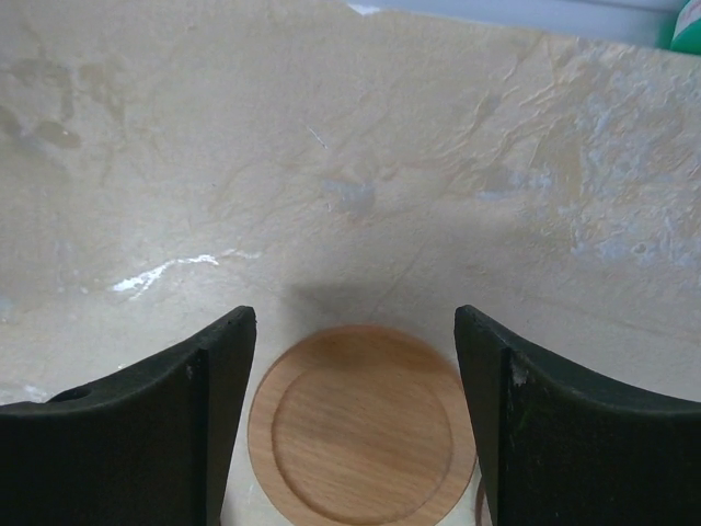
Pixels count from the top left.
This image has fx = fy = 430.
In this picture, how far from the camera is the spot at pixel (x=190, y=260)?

About 17.1 centimetres.

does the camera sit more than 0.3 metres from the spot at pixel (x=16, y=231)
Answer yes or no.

No.

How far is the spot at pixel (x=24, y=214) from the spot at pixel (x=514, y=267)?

About 19.7 centimetres.

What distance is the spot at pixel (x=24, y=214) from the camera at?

About 17.4 centimetres.

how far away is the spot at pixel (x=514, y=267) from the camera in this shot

About 16.2 centimetres.

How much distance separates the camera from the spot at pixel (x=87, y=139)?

About 16.9 centimetres.

